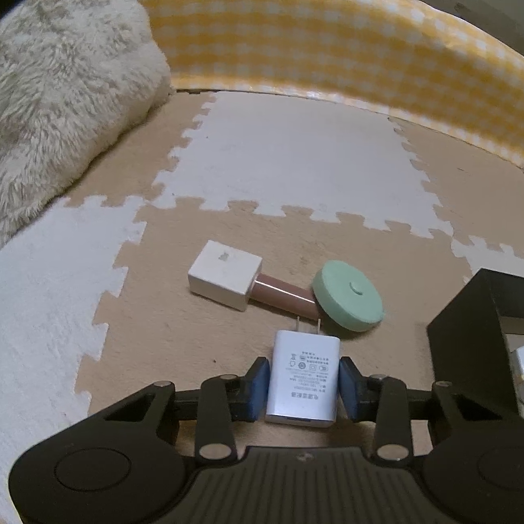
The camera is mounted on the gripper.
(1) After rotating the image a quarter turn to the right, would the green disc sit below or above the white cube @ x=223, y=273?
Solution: below
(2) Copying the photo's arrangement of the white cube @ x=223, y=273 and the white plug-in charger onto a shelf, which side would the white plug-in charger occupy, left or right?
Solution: right
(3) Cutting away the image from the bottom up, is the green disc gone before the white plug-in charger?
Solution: no
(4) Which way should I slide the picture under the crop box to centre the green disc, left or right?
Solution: left
